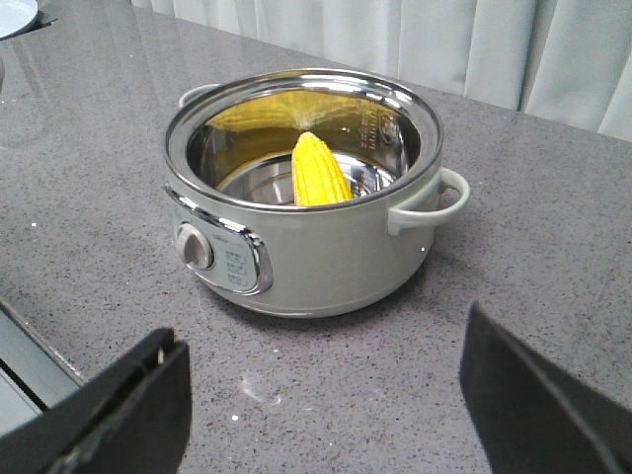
How far is point [545, 70] from where the picture was taken? In centimetres, please. Number only.
65.5

How far is point [474, 296] from where the picture was taken? In centimetres, please. Number only.
44.5

How far is point [502, 226] from where the picture was taken? In centimetres, please. Number only.
51.8

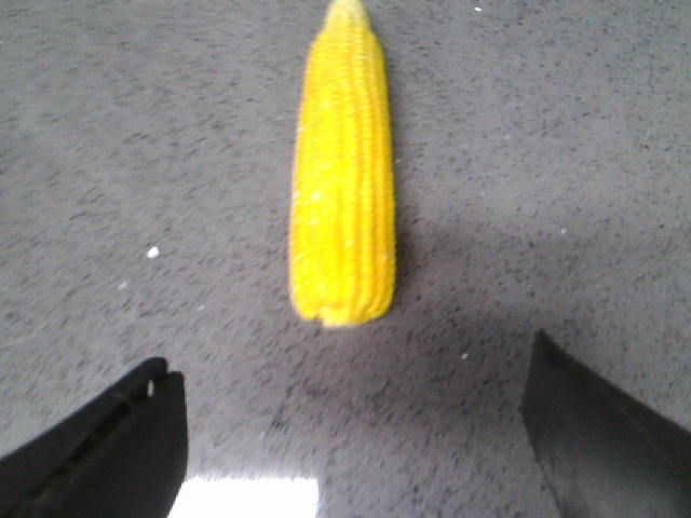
How far is point [455, 408] from where the picture was taken? In centimetres, please. Number only.
26.9

How far is point [489, 167] from where the picture was taken? In centimetres, please. Number only.
30.5

How far is point [214, 433] from where the picture was taken? In centimetres, please. Number only.
26.4

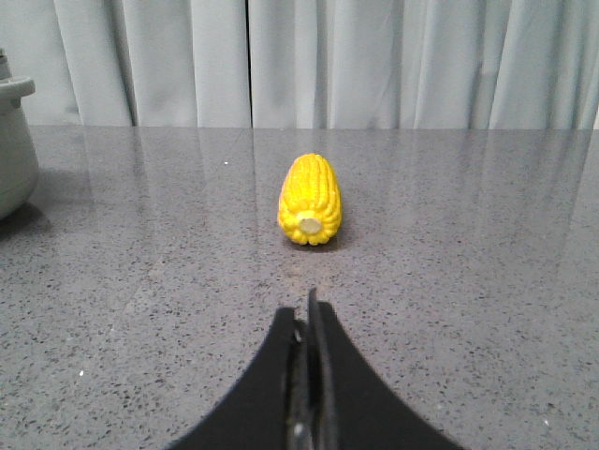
How far is point [171, 277] from where the picture was taken? In centimetres, please. Number only.
32.8

How far is point [519, 423] from where the picture was taken? In centimetres, please. Number only.
21.1

How far is point [384, 328] from where the picture was taken? In centimetres, please. Number only.
27.3

